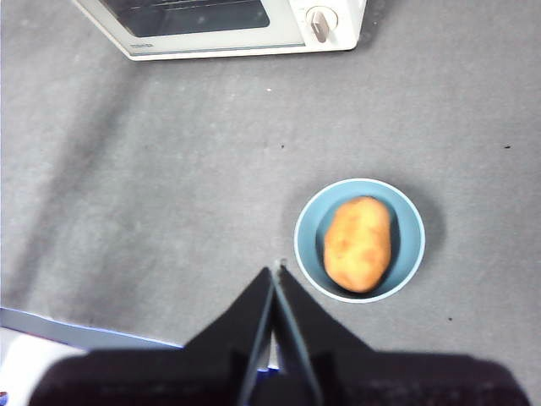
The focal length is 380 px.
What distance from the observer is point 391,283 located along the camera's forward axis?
35.2cm

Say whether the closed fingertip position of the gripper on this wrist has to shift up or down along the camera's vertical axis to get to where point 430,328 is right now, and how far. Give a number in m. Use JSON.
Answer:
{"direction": "down", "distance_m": 0.094}

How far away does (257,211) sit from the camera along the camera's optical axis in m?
0.468

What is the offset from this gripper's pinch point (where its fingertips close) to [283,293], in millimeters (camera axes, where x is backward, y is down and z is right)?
(26, 0, 2)

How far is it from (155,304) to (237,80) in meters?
0.327

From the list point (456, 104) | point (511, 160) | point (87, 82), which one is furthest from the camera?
point (87, 82)

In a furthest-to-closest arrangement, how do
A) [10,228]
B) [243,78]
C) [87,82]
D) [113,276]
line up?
[87,82] > [10,228] > [243,78] > [113,276]

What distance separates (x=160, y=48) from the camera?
0.576m

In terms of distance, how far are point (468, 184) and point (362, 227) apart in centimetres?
12.9

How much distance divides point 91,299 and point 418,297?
0.403 m

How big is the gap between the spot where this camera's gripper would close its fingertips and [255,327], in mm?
47

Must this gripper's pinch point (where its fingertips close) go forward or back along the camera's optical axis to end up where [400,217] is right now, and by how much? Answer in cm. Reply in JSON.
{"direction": "forward", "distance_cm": 24.5}

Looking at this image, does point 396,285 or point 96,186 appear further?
point 96,186

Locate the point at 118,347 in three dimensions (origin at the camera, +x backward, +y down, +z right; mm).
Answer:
(-466, 177, -193)

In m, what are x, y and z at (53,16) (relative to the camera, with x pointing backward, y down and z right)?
(-0.783, -0.381, -0.459)

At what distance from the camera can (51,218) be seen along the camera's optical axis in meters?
0.579

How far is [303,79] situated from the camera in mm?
513

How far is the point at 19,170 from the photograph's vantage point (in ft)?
2.114

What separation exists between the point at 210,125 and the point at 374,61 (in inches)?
9.29

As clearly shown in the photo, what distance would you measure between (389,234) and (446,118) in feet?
0.524

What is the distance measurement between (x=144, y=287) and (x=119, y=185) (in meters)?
0.164

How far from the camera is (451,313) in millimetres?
360

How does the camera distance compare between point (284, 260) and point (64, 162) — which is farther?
point (64, 162)

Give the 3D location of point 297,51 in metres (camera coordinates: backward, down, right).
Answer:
(-0.494, -0.195, 0.027)

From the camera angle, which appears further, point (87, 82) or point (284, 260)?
point (87, 82)

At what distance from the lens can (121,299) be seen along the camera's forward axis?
48.7 centimetres

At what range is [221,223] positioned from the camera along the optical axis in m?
0.478
